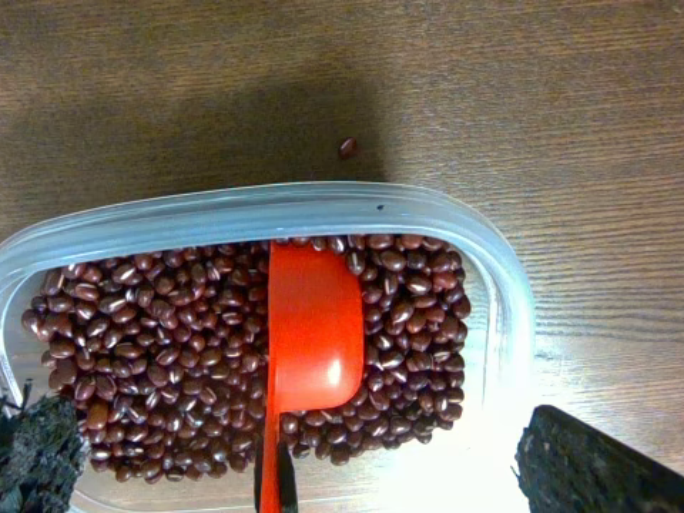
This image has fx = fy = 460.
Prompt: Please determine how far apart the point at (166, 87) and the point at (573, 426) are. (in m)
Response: around 0.162 m

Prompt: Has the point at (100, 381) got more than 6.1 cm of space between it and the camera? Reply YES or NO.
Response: YES

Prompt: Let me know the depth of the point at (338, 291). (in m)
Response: around 0.140 m

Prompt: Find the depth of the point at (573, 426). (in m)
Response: around 0.084 m

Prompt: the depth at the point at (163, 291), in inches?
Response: around 5.6 in

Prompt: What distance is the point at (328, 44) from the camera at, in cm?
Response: around 16.6 cm

